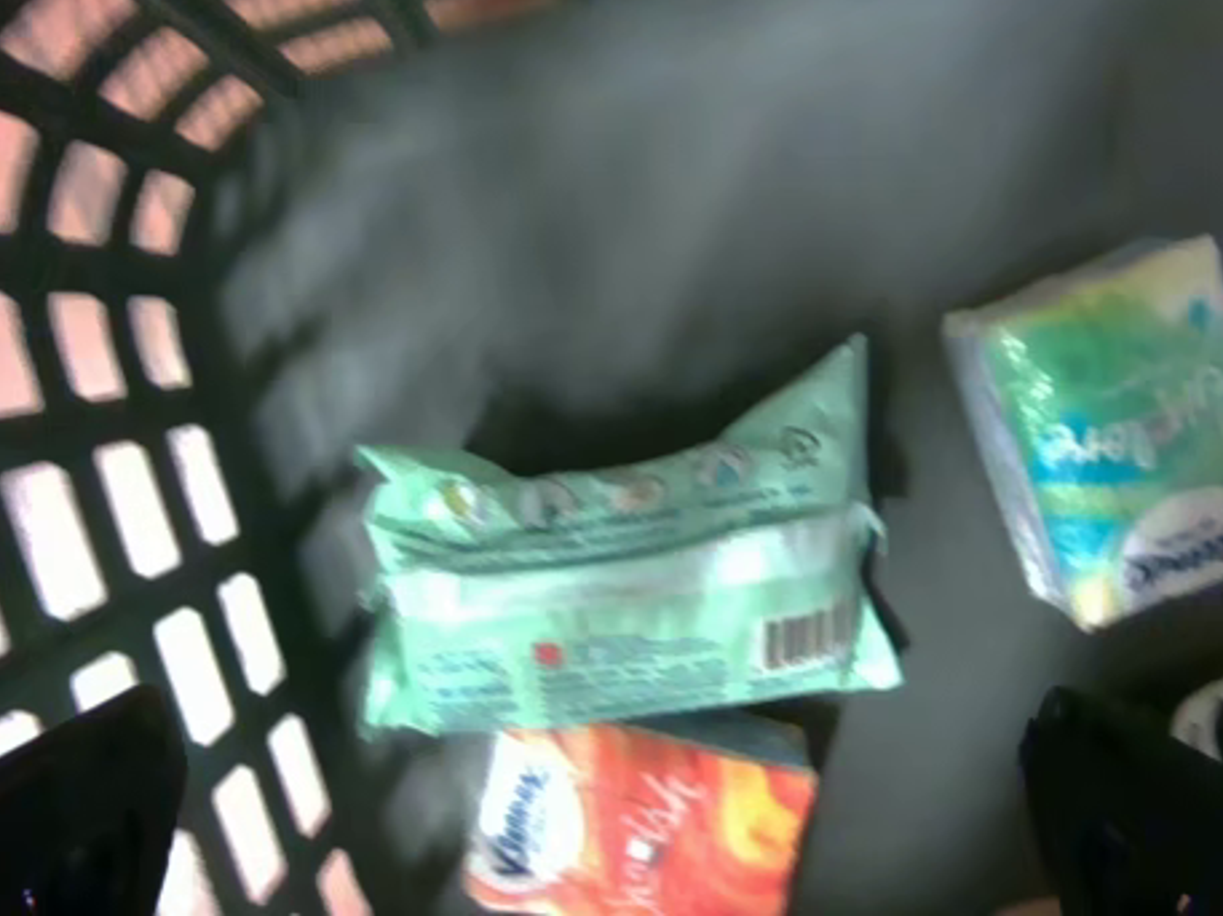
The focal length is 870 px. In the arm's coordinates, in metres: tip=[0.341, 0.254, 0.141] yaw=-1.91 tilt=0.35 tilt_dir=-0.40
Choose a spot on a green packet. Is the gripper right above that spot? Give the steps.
Green packet: at (622, 593)
Where the gripper would land: (581, 555)
Gap right in the image ~ 0.008 m
Gap up in the image ~ -0.008 m
Image right, in the arm's axes = (cos(yaw), sin(yaw)) = (cos(-1.91), sin(-1.91)) = (-0.333, -0.943)
Image up, in the arm's axes = (-sin(yaw), cos(yaw)) = (0.943, -0.333)
Move = gap right * image right + gap up * image up = 0.008 * (-0.333, -0.943) + (-0.008) * (0.943, -0.333) = (-0.010, -0.005) m
New position = tip + move = (0.341, 0.254) + (-0.010, -0.005) = (0.331, 0.249) m
Length of the move = sqrt((-0.010)**2 + (-0.005)**2) = 0.011 m
Lined up (within 0.02 m)? 0.011 < 0.02, so yes
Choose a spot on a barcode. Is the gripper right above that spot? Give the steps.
Barcode: at (812, 636)
Where the gripper would land: (581, 555)
Gap right in the image ~ 0.050 m
Gap up in the image ~ -0.019 m
Image right, in the arm's axes = (cos(yaw), sin(yaw)) = (cos(-1.91), sin(-1.91)) = (-0.333, -0.943)
Image up, in the arm's axes = (-sin(yaw), cos(yaw)) = (0.943, -0.333)
Move = gap right * image right + gap up * image up = 0.050 * (-0.333, -0.943) + (-0.019) * (0.943, -0.333) = (-0.035, -0.041) m
New position = tip + move = (0.341, 0.254) + (-0.035, -0.041) = (0.306, 0.213) m
Length of the move = sqrt((-0.035)**2 + (-0.041)**2) = 0.054 m
Lined up (within 0.02 m)? 0.054 >= 0.02, so no
